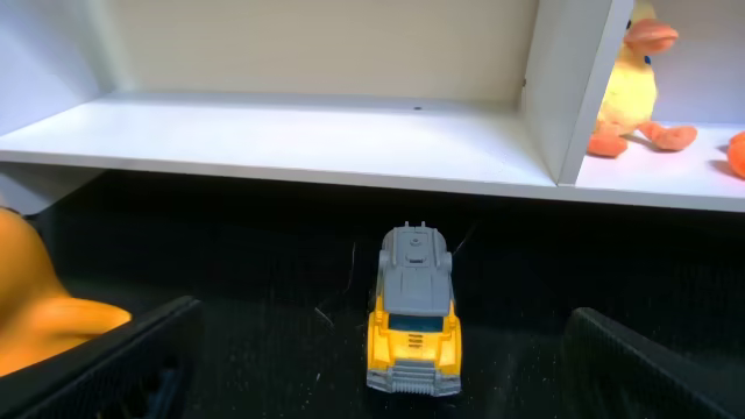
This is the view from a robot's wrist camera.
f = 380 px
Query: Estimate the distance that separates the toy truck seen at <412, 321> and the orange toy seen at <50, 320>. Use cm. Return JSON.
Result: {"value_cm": 19.7}
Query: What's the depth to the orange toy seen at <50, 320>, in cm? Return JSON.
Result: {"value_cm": 20.0}
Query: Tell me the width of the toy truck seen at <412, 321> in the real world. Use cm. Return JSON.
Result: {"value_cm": 5.2}
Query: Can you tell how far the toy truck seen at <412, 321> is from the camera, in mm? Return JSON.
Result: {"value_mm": 220}
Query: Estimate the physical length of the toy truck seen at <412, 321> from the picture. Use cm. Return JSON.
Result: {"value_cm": 10.8}
